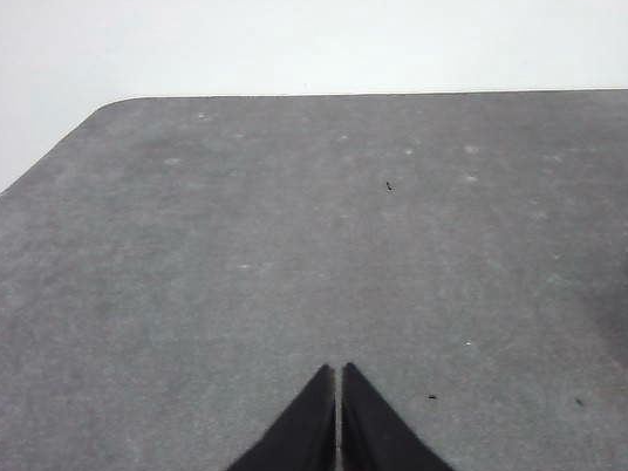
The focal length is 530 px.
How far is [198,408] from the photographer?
0.873 feet

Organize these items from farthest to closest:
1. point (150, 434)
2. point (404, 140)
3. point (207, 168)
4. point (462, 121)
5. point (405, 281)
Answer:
point (462, 121) → point (404, 140) → point (207, 168) → point (405, 281) → point (150, 434)

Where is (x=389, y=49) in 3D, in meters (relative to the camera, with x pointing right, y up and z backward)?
(0.095, 0.233, -0.672)

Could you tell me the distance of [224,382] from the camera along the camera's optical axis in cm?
27.9

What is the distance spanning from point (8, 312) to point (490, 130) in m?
0.483

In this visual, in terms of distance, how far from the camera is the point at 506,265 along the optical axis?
14.25 inches

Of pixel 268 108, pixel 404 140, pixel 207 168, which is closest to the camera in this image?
pixel 207 168

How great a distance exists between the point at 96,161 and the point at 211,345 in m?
0.310

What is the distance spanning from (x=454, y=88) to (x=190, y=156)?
36.0 centimetres

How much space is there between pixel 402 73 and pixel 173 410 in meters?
0.545

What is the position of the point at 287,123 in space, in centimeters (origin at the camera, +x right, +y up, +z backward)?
(-3.0, 12.9, -62.1)

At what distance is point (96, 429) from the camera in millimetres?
257

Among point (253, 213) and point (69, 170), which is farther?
point (69, 170)

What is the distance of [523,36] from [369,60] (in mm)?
192

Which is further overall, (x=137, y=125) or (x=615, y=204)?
(x=137, y=125)

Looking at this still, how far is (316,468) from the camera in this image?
8.8 cm

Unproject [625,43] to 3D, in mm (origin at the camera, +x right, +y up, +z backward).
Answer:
(392, 242, -665)

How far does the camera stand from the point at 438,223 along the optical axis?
414 mm

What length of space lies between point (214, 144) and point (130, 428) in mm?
367

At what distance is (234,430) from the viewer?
0.830ft

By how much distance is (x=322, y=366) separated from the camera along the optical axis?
11.27 inches

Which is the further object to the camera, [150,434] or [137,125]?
[137,125]

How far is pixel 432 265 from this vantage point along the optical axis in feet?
1.197
